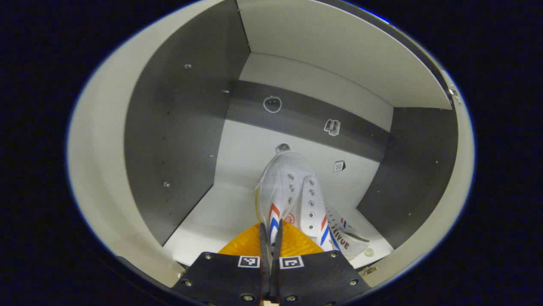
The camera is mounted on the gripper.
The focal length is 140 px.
I need to know: is point (366, 98) nearer the camera than point (265, 220) is? -> No.
Less than 10 cm between the lens and point (289, 68)? -> No.
Determine whether point (288, 76) is located at a distance greater than 50 cm from the camera. -> No.
Need to know the nearer one: point (267, 238) or point (350, 100). -> Point (267, 238).
What is the Euclidean distance between point (288, 76) and point (265, 220)? Round it. -> 31 cm.
What's the distance from my viewpoint to point (244, 122)? Round it. -> 29 cm.
